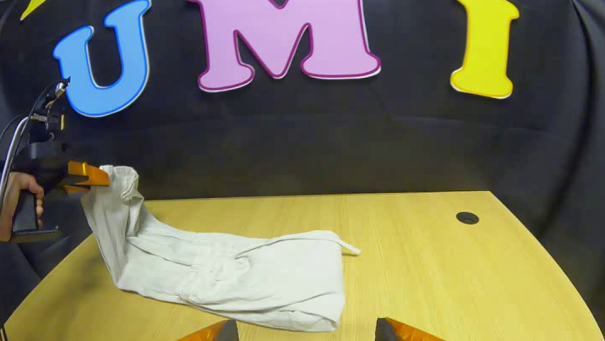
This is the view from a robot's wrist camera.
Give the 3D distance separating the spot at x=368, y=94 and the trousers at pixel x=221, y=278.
roughly 0.486 meters

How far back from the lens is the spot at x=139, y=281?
roughly 0.416 meters

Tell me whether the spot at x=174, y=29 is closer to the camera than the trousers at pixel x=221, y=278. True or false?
false

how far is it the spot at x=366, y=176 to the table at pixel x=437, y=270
roughly 0.322 meters

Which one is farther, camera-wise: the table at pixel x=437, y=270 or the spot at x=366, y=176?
the spot at x=366, y=176

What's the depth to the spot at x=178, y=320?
roughly 0.335 meters

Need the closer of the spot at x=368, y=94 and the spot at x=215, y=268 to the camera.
the spot at x=215, y=268

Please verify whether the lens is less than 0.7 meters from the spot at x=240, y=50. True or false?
true

